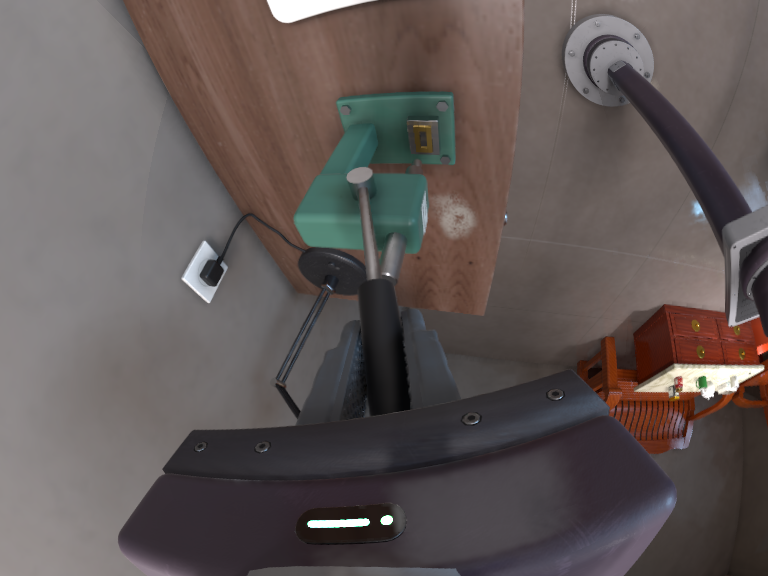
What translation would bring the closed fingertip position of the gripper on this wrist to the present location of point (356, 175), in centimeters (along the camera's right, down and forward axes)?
(-2.3, -11.9, 5.8)

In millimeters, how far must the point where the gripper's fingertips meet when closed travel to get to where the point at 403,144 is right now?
273

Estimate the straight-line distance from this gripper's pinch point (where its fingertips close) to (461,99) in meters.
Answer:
0.284

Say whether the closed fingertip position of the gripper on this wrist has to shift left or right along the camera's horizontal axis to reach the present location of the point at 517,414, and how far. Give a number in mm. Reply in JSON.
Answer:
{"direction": "right", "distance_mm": 28}

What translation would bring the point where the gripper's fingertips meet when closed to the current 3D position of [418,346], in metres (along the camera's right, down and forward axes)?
(0.013, -0.003, -0.056)

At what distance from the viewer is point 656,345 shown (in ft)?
5.611

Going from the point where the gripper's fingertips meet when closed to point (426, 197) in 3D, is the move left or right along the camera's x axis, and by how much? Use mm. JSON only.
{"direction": "right", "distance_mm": 37}

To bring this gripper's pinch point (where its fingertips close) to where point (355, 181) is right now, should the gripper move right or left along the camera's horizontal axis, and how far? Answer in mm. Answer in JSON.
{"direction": "left", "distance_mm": 24}

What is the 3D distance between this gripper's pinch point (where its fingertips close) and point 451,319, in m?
2.525

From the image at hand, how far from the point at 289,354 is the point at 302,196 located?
12.09 inches

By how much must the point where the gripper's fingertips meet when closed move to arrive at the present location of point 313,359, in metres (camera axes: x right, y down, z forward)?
(-0.232, 0.207, 0.799)

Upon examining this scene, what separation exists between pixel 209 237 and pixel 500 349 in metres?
2.958

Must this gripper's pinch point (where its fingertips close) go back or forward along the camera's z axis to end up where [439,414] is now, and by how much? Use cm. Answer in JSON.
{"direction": "back", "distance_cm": 11.7}

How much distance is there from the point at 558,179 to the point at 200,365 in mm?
1499

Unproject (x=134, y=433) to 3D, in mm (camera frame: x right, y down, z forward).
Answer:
(-400, 233, 347)

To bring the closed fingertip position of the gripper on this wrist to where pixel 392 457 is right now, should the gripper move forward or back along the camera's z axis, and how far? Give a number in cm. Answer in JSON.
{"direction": "back", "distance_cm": 12.7}

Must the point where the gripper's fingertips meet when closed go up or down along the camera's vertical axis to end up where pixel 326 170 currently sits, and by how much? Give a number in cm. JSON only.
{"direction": "up", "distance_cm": 14.6}

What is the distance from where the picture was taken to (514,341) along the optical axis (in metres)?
2.733

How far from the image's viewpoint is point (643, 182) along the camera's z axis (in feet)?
3.416

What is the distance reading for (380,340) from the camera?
148mm
